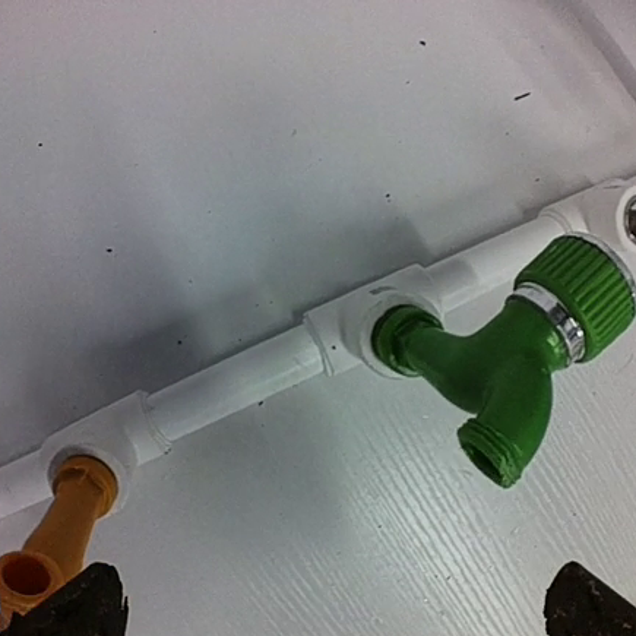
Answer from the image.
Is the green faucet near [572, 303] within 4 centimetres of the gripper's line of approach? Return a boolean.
False

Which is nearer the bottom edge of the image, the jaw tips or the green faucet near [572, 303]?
The jaw tips

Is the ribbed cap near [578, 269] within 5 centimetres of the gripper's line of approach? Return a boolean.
False

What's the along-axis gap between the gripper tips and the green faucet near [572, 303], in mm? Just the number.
66

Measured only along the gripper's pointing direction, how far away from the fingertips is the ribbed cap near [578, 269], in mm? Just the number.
73

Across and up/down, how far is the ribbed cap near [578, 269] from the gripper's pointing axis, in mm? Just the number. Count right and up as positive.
72, 47

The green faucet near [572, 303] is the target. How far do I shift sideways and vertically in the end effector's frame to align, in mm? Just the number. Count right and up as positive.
68, 39

